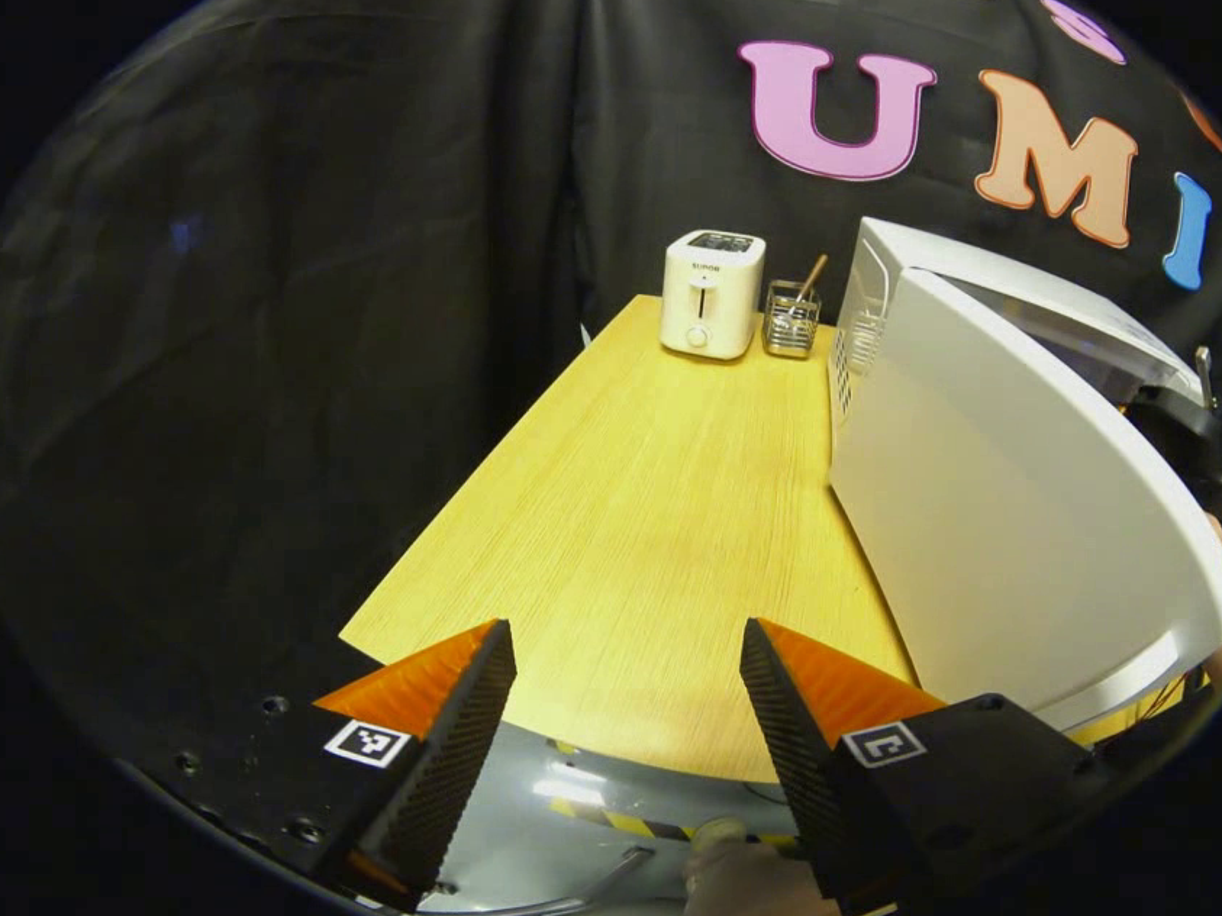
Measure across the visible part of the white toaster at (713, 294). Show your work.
Real span ≈ 12.2 cm
Edges: (663, 289), (757, 299)
Span in the image = √((757 - 663)² + (299 - 289)²) = 95 px
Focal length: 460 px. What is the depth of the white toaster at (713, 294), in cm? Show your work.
Distance = focal length · real span / span in the image = 460 · 12.2 / 95 = 59.1 cm
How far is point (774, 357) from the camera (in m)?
0.643
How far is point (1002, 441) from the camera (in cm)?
18.6
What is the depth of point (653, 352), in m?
0.628
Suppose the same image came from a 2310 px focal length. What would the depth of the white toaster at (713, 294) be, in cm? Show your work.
Distance = focal length · real span / span in the image = 2310 · 12.2 / 95 = 296.7 cm
